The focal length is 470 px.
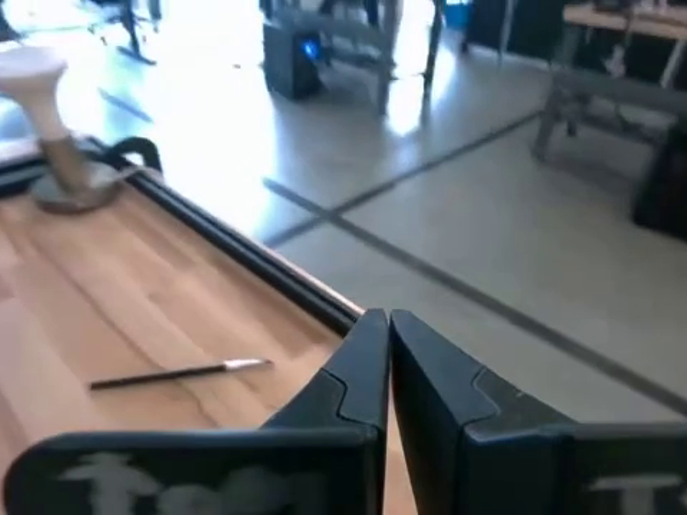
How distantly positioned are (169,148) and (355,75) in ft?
5.494

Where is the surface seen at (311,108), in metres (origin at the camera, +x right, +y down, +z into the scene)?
(-0.229, -1.065, 3.304)

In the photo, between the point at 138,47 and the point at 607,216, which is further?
the point at 138,47

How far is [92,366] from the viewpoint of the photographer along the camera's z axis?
0.379 m

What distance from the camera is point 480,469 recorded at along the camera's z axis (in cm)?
5.6

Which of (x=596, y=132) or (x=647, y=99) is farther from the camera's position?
(x=596, y=132)

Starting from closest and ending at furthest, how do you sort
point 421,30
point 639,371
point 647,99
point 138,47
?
point 639,371 → point 647,99 → point 421,30 → point 138,47

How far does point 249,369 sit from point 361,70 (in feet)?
11.943

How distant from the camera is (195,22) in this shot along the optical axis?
14.774 ft

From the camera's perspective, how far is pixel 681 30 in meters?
1.972

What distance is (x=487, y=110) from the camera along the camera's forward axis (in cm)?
338.4

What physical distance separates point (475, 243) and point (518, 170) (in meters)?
0.844

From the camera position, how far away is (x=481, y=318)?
1661mm

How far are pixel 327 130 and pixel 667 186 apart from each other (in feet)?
6.197

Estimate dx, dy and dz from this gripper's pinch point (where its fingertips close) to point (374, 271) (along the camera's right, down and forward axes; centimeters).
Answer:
(10.9, 3.5, 174.1)

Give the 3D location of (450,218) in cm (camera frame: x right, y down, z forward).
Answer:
(50.3, -18.7, 219.0)

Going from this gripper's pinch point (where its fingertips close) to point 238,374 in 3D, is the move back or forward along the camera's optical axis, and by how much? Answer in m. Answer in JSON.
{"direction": "forward", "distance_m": 0.269}

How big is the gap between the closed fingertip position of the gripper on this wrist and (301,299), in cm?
33.8

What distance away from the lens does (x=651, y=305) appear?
5.720 feet

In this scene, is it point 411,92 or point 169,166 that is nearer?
point 169,166

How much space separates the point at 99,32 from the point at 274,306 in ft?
15.964

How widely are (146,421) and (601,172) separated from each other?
9.486 ft

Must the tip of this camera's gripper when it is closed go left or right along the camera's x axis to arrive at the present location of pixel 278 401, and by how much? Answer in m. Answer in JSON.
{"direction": "left", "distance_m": 0.063}

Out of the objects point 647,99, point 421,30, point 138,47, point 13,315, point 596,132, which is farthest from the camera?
point 138,47

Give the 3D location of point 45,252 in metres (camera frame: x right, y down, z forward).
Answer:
(-0.317, -0.005, 0.497)

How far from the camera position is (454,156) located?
2733 millimetres

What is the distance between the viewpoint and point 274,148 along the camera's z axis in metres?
2.752
